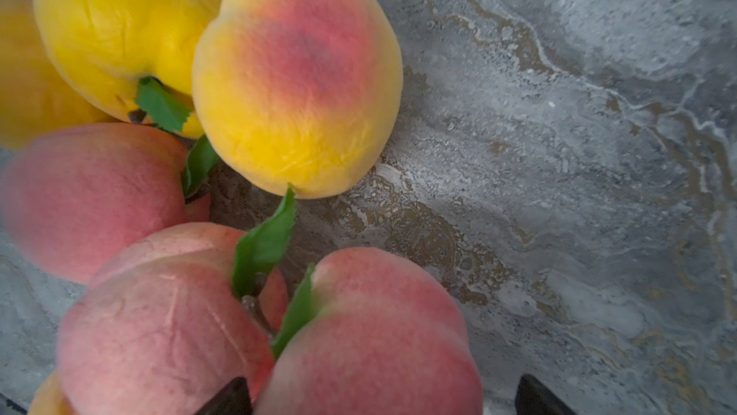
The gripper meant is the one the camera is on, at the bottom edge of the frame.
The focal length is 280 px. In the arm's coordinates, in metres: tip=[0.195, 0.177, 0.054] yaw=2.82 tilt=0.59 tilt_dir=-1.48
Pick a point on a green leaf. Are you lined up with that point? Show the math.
Green leaf: pixel (168, 112)
Where the gripper would land: (387, 393)
Gap right in the image ~ -0.089 m
Gap up in the image ~ 0.096 m
Image right, in the arm's axes = (cos(yaw), sin(yaw)) = (cos(2.82), sin(2.82)) = (-0.949, 0.316)
Image up, in the arm's axes = (-sin(yaw), cos(yaw)) = (-0.316, -0.949)
Move = gap right * image right + gap up * image up = -0.089 * (-0.949, 0.316) + 0.096 * (-0.316, -0.949) = (0.054, -0.119) m
Goal = tip + move = (0.195, 0.177) + (0.054, -0.119) = (0.249, 0.058) m
Distance to move = sqrt(0.054**2 + (-0.119)**2) = 0.131 m
Lined up (within 0.02 m)? 0.131 >= 0.02, so no
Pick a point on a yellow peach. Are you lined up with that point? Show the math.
Yellow peach: pixel (298, 72)
Where the gripper would land: (387, 393)
Gap right in the image ~ -0.020 m
Gap up in the image ~ 0.092 m
Image right, in the arm's axes = (cos(yaw), sin(yaw)) = (cos(2.82), sin(2.82)) = (-0.949, 0.316)
Image up, in the arm's axes = (-sin(yaw), cos(yaw)) = (-0.316, -0.949)
Move = gap right * image right + gap up * image up = -0.020 * (-0.949, 0.316) + 0.092 * (-0.316, -0.949) = (-0.010, -0.094) m
Goal = tip + move = (0.195, 0.177) + (-0.010, -0.094) = (0.185, 0.083) m
Distance to move = sqrt((-0.010)**2 + (-0.094)**2) = 0.095 m
Lined up (within 0.02 m)? 0.095 >= 0.02, so no
